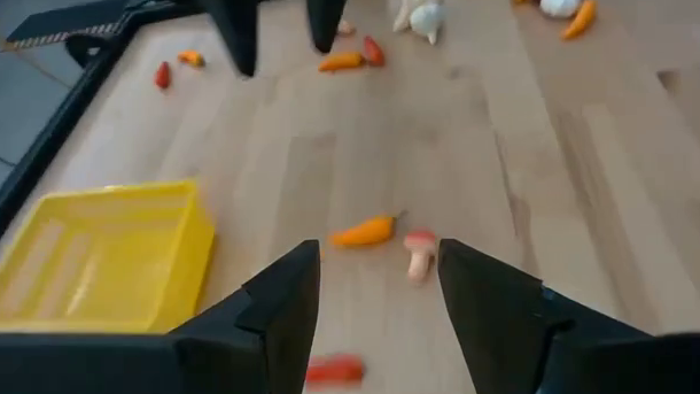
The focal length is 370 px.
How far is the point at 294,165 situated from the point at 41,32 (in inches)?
134.37

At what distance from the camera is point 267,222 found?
317mm

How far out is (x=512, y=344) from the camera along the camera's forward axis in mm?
69

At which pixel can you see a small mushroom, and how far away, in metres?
(419, 252), 0.259 metres

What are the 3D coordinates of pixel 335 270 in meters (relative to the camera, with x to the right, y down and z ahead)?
(-0.011, 0.055, 0.279)

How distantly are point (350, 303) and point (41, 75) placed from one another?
2.964m

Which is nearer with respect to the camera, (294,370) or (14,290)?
(294,370)

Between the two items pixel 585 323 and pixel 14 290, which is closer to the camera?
pixel 585 323

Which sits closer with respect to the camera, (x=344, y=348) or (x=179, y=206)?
(x=344, y=348)

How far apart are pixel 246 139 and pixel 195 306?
0.175 metres

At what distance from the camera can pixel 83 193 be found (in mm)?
298

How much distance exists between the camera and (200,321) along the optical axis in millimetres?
61

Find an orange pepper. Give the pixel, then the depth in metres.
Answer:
(364, 231), 0.281 metres

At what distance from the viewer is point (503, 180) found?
0.294 meters

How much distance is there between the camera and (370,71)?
40.3cm

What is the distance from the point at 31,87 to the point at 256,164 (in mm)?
2752

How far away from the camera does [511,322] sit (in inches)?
2.74

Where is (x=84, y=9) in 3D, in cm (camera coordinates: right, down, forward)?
(-201.2, -141.7, 276.4)

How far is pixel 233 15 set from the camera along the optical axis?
195mm
